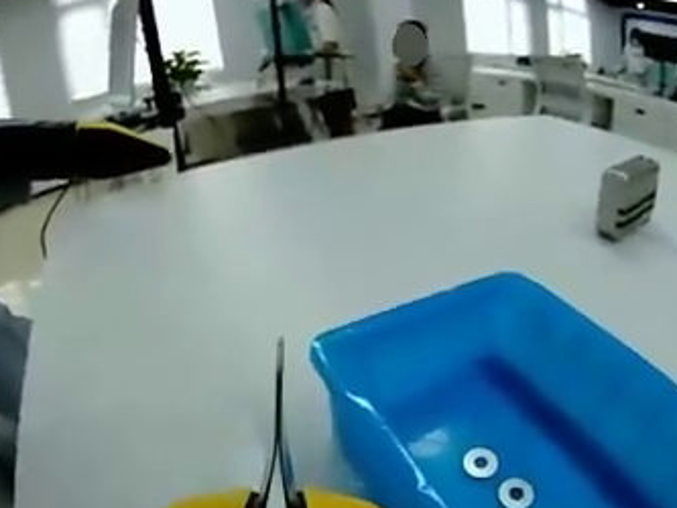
Estimate how far the spot at (x=434, y=17) lies from the spot near (x=529, y=464) in the physical scene.
Best guess: 4.20m.
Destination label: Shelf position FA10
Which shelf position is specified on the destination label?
The destination label specifies shelf position FA10.
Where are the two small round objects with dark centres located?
Inside the blue bin
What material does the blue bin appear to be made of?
Smooth, glossy plastic
In this image, which is closer: the spot at (x=141, y=417) or the spot near (x=529, y=464)?
The spot near (x=529, y=464) is nearer the lens.
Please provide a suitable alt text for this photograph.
A gripper's view of a white table holding a blue bin, in a bright room with people in the background.
Estimate how far from the lens the spot at (x=68, y=104) is.
That's 3.23m.
